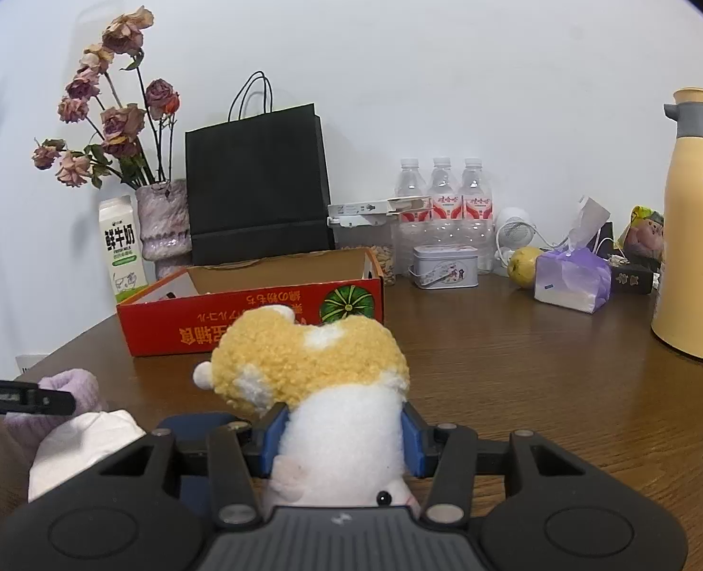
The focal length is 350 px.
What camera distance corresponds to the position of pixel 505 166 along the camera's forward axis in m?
0.64

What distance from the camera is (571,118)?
0.60 metres

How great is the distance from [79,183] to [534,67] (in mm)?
929

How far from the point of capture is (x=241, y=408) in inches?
6.02

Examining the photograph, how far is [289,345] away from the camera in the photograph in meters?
0.15

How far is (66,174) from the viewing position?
0.46 m

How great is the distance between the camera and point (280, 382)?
13.9cm

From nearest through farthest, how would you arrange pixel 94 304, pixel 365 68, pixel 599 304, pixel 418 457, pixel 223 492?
pixel 223 492, pixel 418 457, pixel 599 304, pixel 365 68, pixel 94 304

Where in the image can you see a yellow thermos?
(694, 231)

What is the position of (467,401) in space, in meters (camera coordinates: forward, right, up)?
(0.259, 0.093, -0.090)

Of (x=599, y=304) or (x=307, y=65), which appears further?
(x=307, y=65)

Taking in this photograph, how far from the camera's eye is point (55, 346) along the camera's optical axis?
82.0cm

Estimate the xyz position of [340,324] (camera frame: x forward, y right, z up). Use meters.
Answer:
(0.161, -0.005, -0.018)

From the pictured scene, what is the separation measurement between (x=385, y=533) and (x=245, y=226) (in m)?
0.60

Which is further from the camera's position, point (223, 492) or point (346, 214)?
point (346, 214)

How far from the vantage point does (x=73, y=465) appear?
162 mm

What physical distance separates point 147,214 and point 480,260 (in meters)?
0.64

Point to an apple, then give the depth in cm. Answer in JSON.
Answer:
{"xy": [522, 267], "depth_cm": 51.5}

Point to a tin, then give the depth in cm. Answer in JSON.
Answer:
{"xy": [445, 266], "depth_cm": 56.5}

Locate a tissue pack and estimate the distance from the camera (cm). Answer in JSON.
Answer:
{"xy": [572, 281], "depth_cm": 42.7}

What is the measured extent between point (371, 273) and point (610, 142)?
2.149 ft

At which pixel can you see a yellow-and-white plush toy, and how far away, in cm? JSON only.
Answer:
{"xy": [323, 379], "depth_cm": 13.5}
